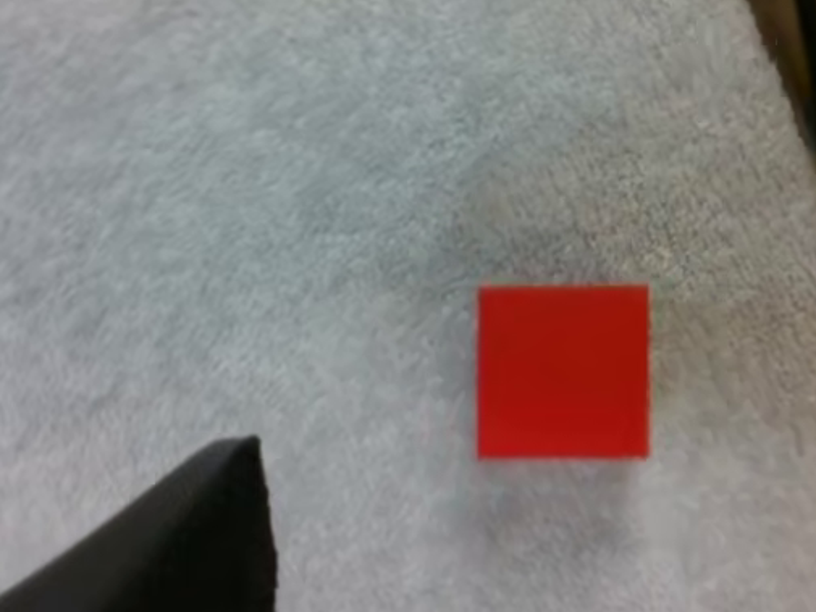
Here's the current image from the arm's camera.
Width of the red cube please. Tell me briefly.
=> I'd put it at 4 centimetres.
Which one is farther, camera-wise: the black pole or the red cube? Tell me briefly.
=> The black pole is further.
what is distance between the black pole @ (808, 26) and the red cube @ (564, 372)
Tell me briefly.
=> Estimated: 79 centimetres.
